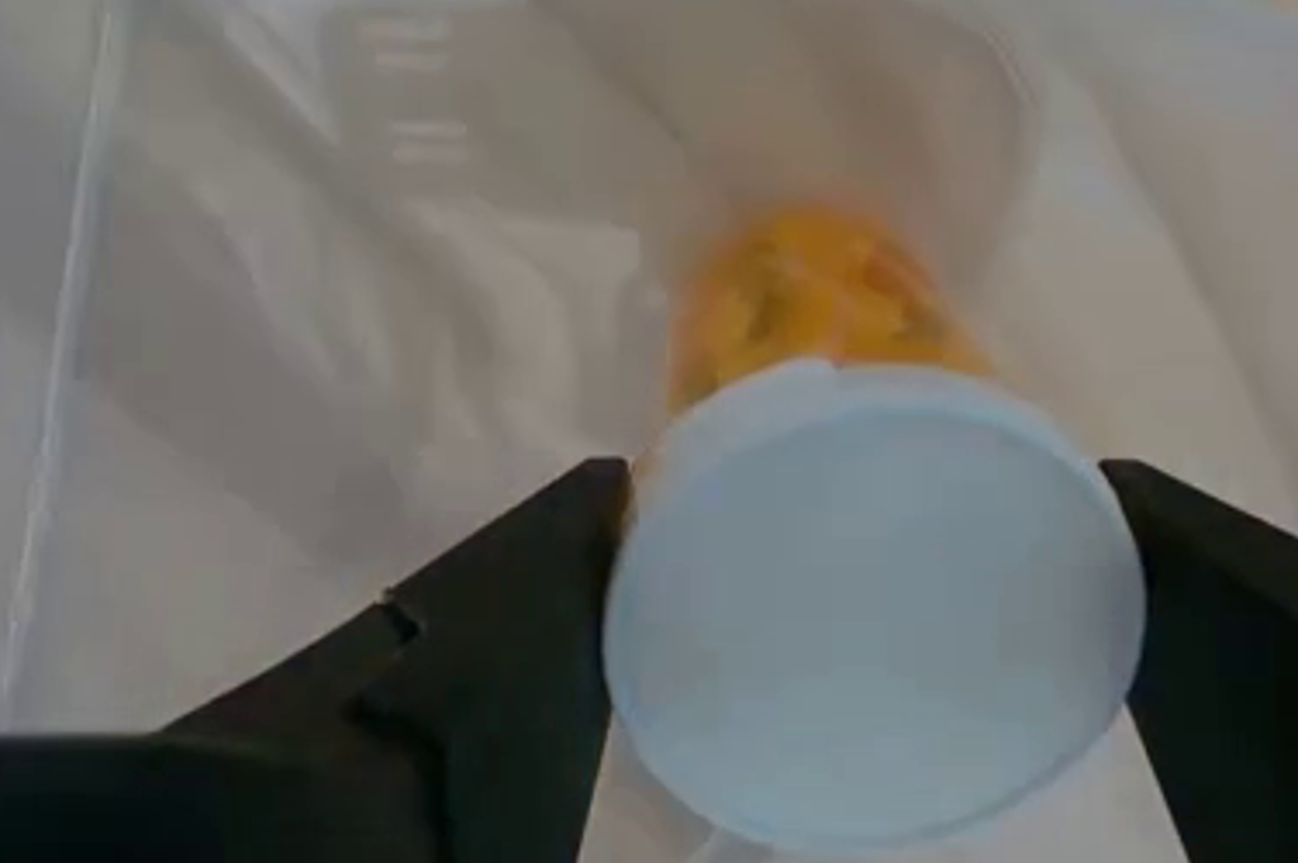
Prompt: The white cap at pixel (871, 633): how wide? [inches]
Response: roughly 1.7 inches

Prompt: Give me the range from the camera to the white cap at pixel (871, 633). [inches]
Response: roughly 3.6 inches

